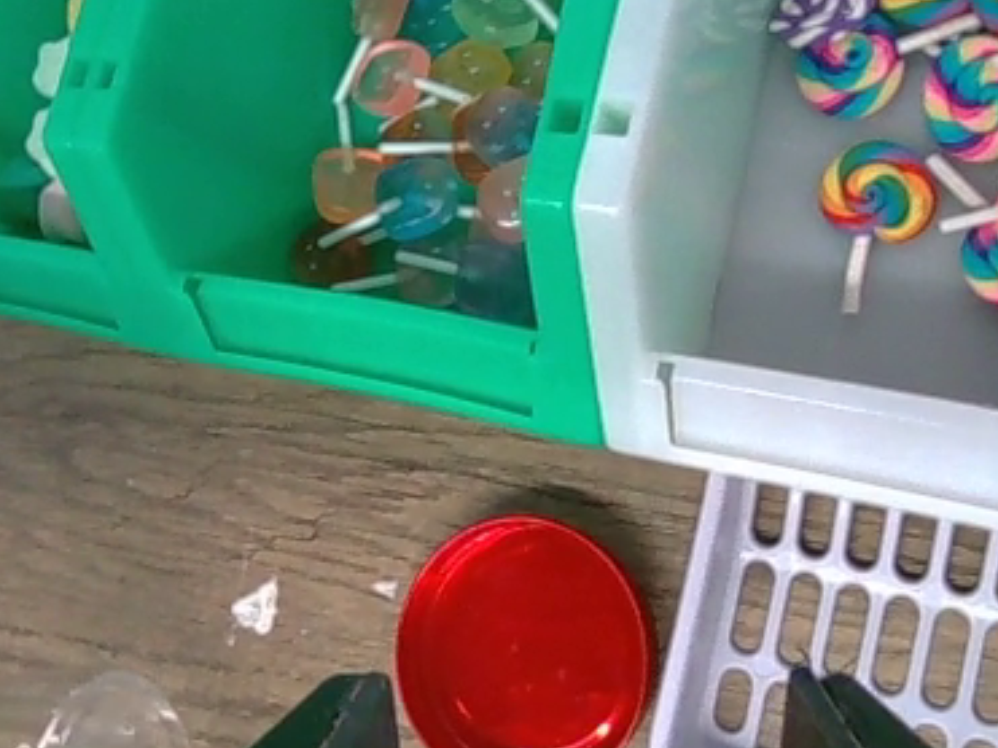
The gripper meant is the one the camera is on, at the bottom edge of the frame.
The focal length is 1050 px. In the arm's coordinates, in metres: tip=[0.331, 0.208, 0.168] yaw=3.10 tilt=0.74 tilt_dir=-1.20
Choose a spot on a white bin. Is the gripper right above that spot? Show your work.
White bin: pixel (733, 369)
Where the gripper would land: (818, 656)
Gap right in the picture ≈ -0.007 m
Gap up in the picture ≈ 0.057 m
Picture right, in the arm's axes = (cos(yaw), sin(yaw)) = (cos(3.10), sin(3.10)) = (-0.999, 0.042)
Picture up, in the arm's axes = (-sin(yaw), cos(yaw)) = (-0.042, -0.999)
Move = gap right × picture right + gap up × picture up = -0.007 × (-0.999, 0.042) + 0.057 × (-0.042, -0.999) = (0.005, -0.057) m
Target = tip + move = (0.331, 0.208) + (0.005, -0.057) = (0.336, 0.151) m
Length of the move = √(0.005² + (-0.057)²) = 0.057 m
Lined up (within 0.02 m)? 0.057 ≥ 0.02, so no
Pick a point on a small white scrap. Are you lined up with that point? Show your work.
Small white scrap: pixel (256, 612)
Where the gripper would land: (818, 656)
Gap right in the picture ≈ -0.151 m
Gap up in the picture ≈ 0.008 m
Picture right, in the arm's axes = (cos(yaw), sin(yaw)) = (cos(3.10), sin(3.10)) = (-0.999, 0.042)
Picture up, in the arm's axes = (-sin(yaw), cos(yaw)) = (-0.042, -0.999)
Move = gap right × picture right + gap up × picture up = -0.151 × (-0.999, 0.042) + 0.008 × (-0.042, -0.999) = (0.151, -0.014) m
Target = tip + move = (0.331, 0.208) + (0.151, -0.014) = (0.482, 0.194) m
Length of the move = √(0.151² + (-0.014)²) = 0.152 m
Lined up (within 0.02 m)? 0.152 ≥ 0.02, so no
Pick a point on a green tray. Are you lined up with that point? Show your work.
Green tray: pixel (189, 122)
Where the gripper would land: (818, 656)
Gap right in the picture ≈ -0.133 m
Gap up in the picture ≈ 0.123 m
Picture right, in the arm's axes = (cos(yaw), sin(yaw)) = (cos(3.10), sin(3.10)) = (-0.999, 0.042)
Picture up, in the arm's axes = (-sin(yaw), cos(yaw)) = (-0.042, -0.999)
Move = gap right × picture right + gap up × picture up = -0.133 × (-0.999, 0.042) + 0.123 × (-0.042, -0.999) = (0.128, -0.128) m
Target = tip + move = (0.331, 0.208) + (0.128, -0.128) = (0.459, 0.080) m
Length of the move = √(0.128² + (-0.128)²) = 0.181 m
Lined up (within 0.02 m)? 0.181 ≥ 0.02, so no
